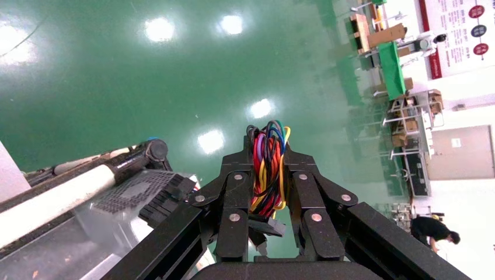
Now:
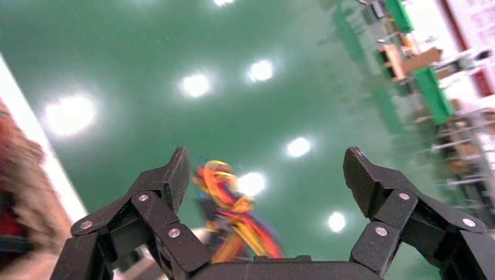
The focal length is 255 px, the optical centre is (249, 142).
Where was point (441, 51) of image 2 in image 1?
[406, 29]
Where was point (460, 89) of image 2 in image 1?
[415, 69]
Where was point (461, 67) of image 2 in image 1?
[420, 47]
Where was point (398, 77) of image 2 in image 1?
[364, 50]
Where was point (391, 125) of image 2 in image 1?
[350, 96]
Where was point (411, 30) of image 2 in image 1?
[383, 2]
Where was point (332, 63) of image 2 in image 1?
[302, 25]
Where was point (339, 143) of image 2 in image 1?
[300, 109]
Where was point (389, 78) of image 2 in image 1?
[355, 49]
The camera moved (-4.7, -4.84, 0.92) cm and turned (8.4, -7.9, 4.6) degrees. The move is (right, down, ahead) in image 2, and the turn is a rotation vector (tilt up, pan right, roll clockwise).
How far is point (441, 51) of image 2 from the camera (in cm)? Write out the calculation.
In image 1: (406, 29)
Lens distortion: small
Without the rotation = (406, 29) rotated by (-8.4, 7.9, -4.6) degrees = (439, 49)
Disparity in x = 439 - 441 = -2 px, too small to triangulate
Depth ≈ 459.0 cm
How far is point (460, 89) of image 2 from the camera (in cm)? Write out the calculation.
In image 1: (415, 69)
Lens distortion: small
Without the rotation = (415, 69) rotated by (-8.4, 7.9, -4.6) degrees = (457, 87)
Disparity in x = 457 - 460 = -3 px, too small to triangulate
Depth ≈ 576.2 cm
